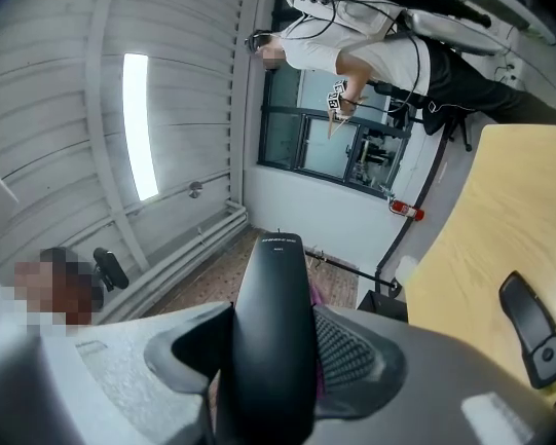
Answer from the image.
- Verify: the spot at pixel <170, 185> has smaller depth from the camera than the spot at pixel <228, 245>. (yes/no)
- Yes.
- Which lies at the greater depth: the spot at pixel <305, 201> or the spot at pixel <229, 281>?
- The spot at pixel <305, 201>.
- Please tell me the depth of the spot at pixel <403, 261> as seen from the camera.
- Approx. 1.0 m.
- Estimate the distance between the camera and the spot at pixel <163, 289>.
- Approx. 1.3 m.
- From this vantage point, how far off is the spot at pixel <142, 184>?
- Approx. 0.9 m.
